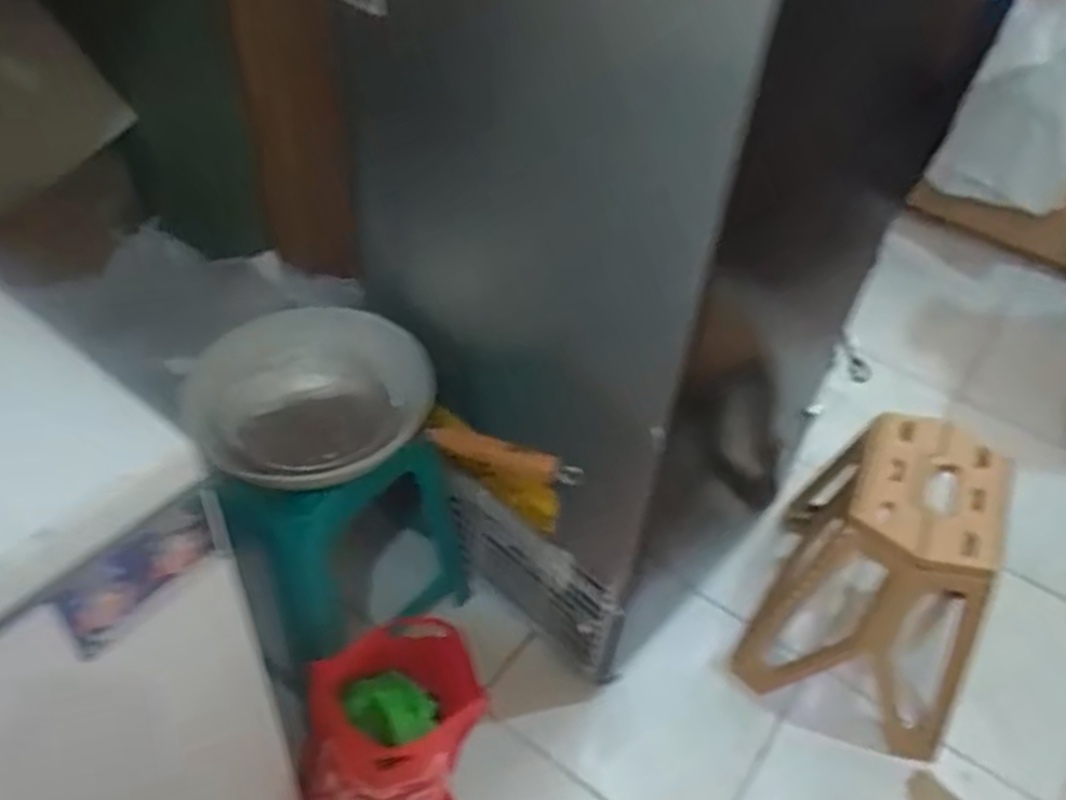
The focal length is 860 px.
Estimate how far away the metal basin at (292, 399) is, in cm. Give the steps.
Opposite edges: (180, 398), (436, 398)
Physical span ~ 34.4 cm
Span in pixels = 436 - 180 = 256 px
Distance from the camera = focal length * physical span / span in pixels = 860 * 34.4 / 256 = 115.6 cm
